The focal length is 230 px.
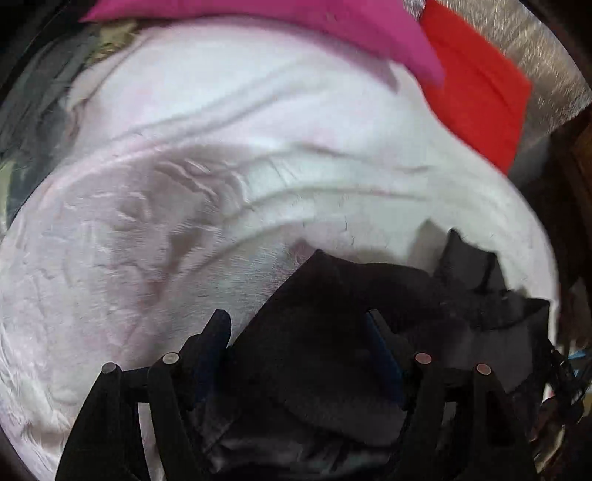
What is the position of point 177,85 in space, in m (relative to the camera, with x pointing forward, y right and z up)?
(0.144, -0.108, 0.155)

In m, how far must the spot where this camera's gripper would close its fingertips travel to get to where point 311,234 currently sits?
0.062

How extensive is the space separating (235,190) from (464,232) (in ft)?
0.803

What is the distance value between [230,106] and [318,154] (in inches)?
3.49

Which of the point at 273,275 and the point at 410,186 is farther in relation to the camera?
the point at 410,186

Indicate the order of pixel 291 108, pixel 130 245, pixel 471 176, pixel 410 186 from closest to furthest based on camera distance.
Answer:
pixel 130 245 < pixel 291 108 < pixel 410 186 < pixel 471 176

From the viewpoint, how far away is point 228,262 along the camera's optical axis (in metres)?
0.146

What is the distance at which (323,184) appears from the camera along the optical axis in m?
0.184

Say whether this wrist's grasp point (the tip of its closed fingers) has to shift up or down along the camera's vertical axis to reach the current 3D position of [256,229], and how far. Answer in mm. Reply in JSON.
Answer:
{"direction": "up", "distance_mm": 52}

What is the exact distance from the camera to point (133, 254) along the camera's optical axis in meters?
0.134

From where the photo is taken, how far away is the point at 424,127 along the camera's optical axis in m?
0.207

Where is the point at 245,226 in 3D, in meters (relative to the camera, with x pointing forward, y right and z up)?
(0.158, -0.035, 0.019)

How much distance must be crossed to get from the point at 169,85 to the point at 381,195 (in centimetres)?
22.7

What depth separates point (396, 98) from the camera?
177 mm

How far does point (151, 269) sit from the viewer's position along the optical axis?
13.3cm

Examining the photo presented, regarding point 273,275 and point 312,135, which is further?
point 312,135

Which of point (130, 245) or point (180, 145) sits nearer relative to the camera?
point (130, 245)

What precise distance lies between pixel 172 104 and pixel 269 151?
0.106 m

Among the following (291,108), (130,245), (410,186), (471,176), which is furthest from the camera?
(471,176)

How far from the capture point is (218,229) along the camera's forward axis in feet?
0.505

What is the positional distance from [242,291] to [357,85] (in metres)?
0.204

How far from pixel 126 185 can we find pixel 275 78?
0.527 ft

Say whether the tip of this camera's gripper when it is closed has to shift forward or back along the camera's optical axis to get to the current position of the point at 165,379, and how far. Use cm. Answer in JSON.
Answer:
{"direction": "back", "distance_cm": 7.3}

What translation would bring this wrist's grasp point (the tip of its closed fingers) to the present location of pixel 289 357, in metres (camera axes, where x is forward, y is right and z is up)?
(-0.020, -0.003, -0.020)

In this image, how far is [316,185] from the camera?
0.182 metres

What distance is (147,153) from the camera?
0.528 ft

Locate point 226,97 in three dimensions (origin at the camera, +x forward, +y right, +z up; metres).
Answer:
(0.155, -0.058, 0.134)
